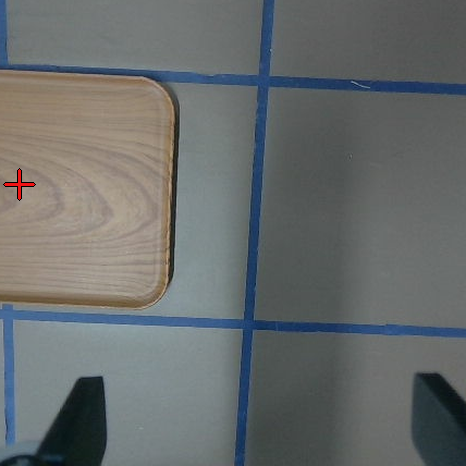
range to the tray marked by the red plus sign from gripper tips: 0.39 metres
